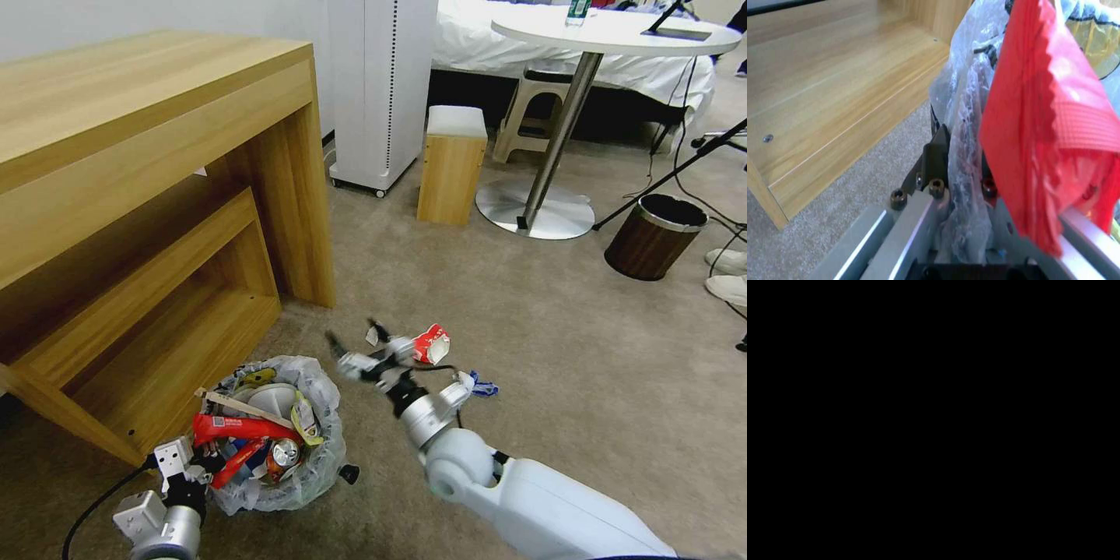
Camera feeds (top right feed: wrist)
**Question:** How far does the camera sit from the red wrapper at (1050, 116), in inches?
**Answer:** 2.7

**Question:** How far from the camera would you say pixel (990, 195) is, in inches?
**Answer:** 3.9

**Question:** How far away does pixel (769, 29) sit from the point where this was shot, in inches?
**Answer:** 18.4

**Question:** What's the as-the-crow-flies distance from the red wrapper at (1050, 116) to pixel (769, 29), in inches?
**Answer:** 25.2

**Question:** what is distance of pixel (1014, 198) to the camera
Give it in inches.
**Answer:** 3.1

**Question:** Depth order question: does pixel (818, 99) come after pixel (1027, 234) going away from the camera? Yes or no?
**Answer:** yes

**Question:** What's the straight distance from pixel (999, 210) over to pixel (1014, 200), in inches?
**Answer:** 0.7

